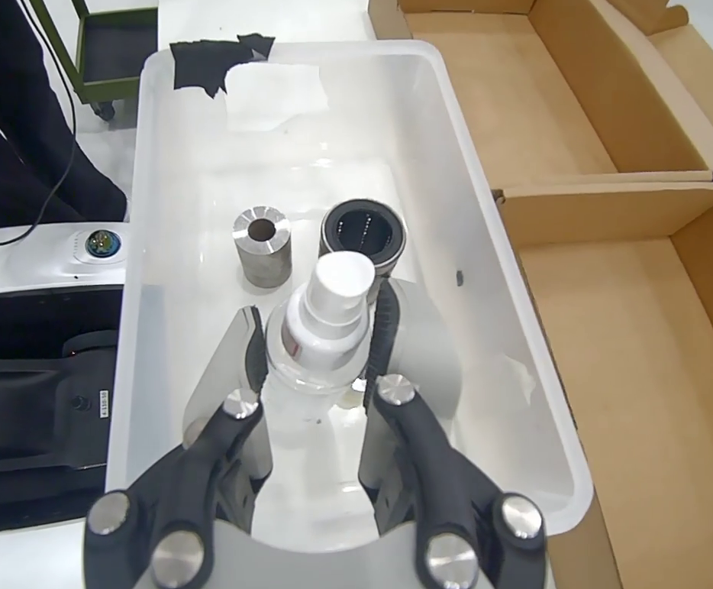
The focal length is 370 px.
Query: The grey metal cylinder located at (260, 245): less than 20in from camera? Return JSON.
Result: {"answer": true}
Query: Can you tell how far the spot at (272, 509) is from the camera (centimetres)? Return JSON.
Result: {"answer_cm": 21.8}
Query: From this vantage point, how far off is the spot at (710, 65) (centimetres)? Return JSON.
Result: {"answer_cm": 46.8}
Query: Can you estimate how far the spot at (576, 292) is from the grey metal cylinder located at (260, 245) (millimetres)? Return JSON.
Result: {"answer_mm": 251}
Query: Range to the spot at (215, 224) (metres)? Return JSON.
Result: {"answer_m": 0.295}
